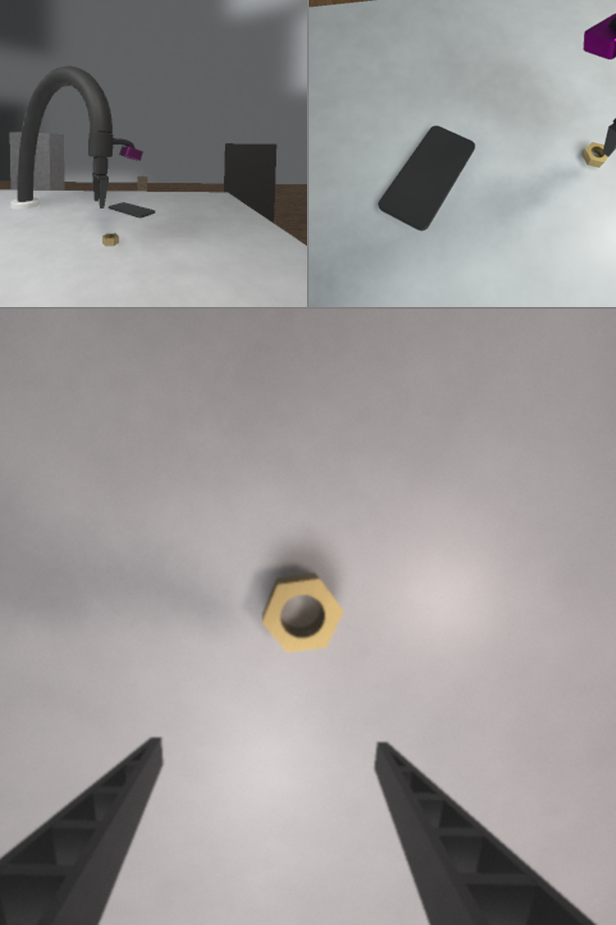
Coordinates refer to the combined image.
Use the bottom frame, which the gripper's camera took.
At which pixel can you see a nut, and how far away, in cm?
(305, 633), 18.9 cm

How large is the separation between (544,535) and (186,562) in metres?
0.17

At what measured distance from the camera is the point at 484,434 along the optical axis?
18.5 cm

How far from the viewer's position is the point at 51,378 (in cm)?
16.0

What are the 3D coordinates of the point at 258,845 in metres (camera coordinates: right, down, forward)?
(-0.032, 0.141, 0.233)

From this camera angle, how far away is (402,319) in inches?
6.70

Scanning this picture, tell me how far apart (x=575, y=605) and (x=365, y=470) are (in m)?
0.12

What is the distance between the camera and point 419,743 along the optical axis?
225 millimetres

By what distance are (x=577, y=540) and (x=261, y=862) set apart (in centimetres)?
24.6

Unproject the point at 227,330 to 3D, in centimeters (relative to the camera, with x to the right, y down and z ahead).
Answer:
(-3.3, -11.2, 16.3)

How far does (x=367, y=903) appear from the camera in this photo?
25.4 centimetres

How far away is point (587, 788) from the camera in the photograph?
0.24 metres

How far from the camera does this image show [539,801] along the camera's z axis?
244 mm

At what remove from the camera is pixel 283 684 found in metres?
0.21
